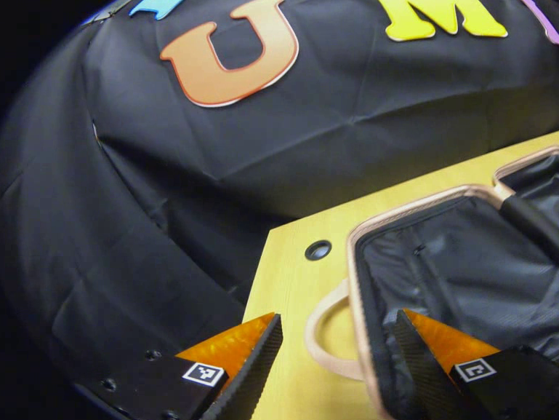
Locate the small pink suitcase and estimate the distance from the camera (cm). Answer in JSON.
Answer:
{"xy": [495, 193], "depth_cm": 20.7}

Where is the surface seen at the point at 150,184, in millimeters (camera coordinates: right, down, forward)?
(-334, -73, 521)

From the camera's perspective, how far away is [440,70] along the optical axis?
300 millimetres

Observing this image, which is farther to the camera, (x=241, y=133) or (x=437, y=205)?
(x=241, y=133)

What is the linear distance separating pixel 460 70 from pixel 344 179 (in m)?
0.395

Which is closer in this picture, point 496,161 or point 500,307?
point 500,307

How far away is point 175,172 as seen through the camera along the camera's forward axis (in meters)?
0.519

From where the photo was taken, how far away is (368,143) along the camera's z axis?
0.432 meters

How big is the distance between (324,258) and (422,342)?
29.8cm

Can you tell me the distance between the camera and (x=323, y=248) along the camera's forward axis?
396mm

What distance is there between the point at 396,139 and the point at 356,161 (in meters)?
0.102

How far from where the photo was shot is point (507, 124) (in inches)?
12.06

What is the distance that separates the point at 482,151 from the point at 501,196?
29.4 centimetres

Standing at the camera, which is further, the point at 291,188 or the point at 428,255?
the point at 291,188

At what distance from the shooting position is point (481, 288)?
0.485 ft

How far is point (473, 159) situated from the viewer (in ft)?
1.270

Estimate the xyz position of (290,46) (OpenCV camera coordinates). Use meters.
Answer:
(-0.009, -0.369, 0.353)

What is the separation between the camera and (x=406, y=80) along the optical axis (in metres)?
0.338

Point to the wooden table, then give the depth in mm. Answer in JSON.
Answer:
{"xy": [291, 244], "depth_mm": 463}
